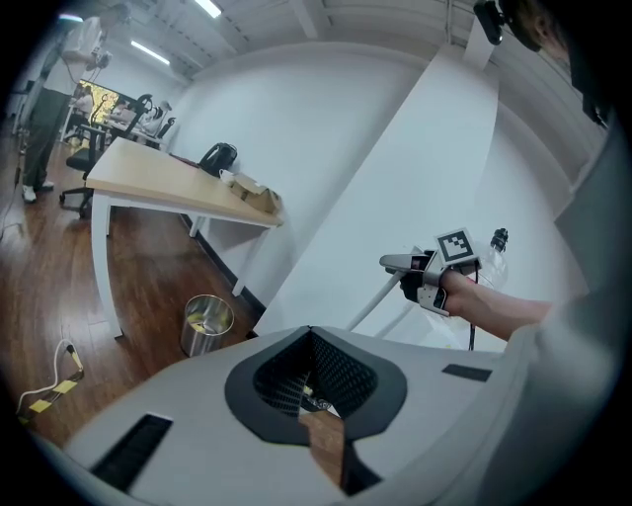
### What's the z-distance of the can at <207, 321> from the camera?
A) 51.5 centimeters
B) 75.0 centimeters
B

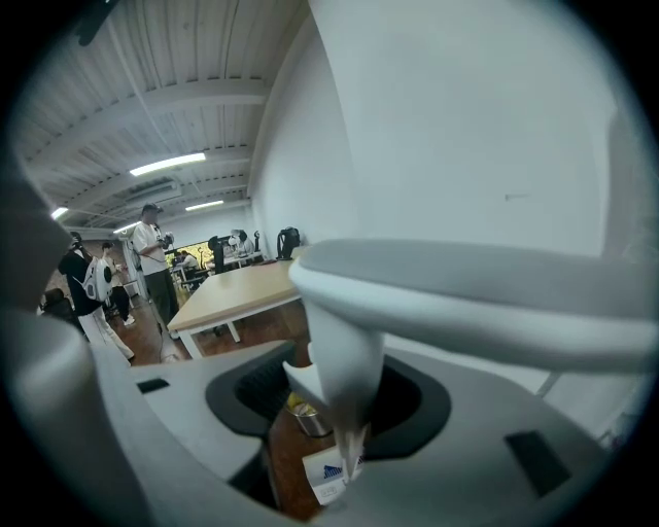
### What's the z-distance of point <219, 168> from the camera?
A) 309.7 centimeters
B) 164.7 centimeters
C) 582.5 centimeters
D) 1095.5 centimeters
A

